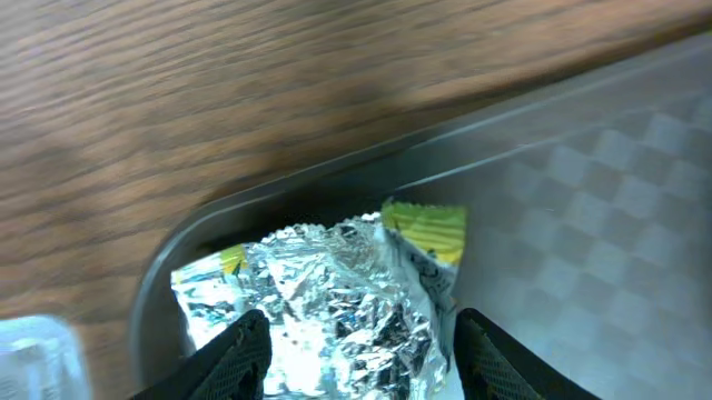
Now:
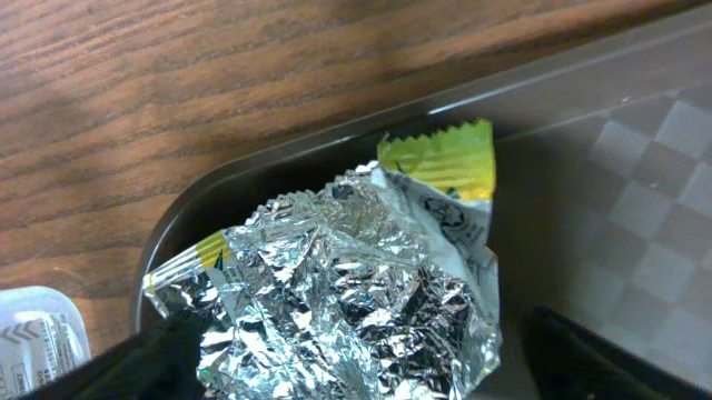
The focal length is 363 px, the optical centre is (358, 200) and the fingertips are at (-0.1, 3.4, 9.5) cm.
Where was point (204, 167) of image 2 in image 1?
[192, 204]
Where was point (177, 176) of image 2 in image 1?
[167, 212]
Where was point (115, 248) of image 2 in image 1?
[108, 278]
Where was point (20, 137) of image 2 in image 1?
[19, 182]
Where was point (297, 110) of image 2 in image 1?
[270, 155]
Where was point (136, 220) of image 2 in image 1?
[129, 252]
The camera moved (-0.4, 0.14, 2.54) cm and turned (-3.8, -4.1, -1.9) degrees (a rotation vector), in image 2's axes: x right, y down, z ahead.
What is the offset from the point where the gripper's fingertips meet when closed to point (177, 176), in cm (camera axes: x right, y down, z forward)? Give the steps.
Match in image 1: (167, 212)
Lens distortion: small
Corrected for the turn = (167, 212) rotated by (3.8, 4.1, 1.9) degrees = (199, 182)
Shift in x = 199 - 177 = 22 px
Pixels from centre = 199 - 358 = -159 px
Depth = (focal length * move right - pixels from centre * move ahead) / shift = (363 * (-0.4) - (-159) * 2.54) / 22 = (-145.2 - (-403.86)) / 22 = 258.66 / 22 = 11.8 cm
Right of the camera = (x - centre x) * depth / focal length = (177 - 358) * 11.8 / 363 = -5.9 cm
Down from the camera = (y - centre y) * depth / focal length = (176 - 200) * 11.8 / 363 = -0.8 cm
Offset = (right, down, depth) - fingertips = (-5.9, -0.8, 11.8) - (-0.1, 3.4, 9.5) = (-5.8, -4.2, 2.3) cm
Is that point where the fingertips would close? no
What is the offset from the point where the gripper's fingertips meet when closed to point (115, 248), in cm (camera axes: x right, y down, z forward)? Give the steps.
Match in image 1: (108, 278)
Lens distortion: small
Corrected for the turn = (108, 278) rotated by (3.8, 4.1, 1.9) degrees = (145, 243)
Shift in x = 145 - 115 = 30 px
Pixels from centre = 145 - 358 = -213 px
Depth = (focal length * move right - pixels from centre * move ahead) / shift = (363 * (-0.4) - (-213) * 2.54) / 30 = (-145.2 - (-541.02)) / 30 = 395.82 / 30 = 13.2 cm
Right of the camera ≈ -9.0 cm
Down from the camera ≈ 1.8 cm
Offset = (right, down, depth) - fingertips = (-9.0, 1.8, 13.2) - (-0.1, 3.4, 9.5) = (-8.9, -1.6, 3.7) cm
Is that point where the fingertips would close? no
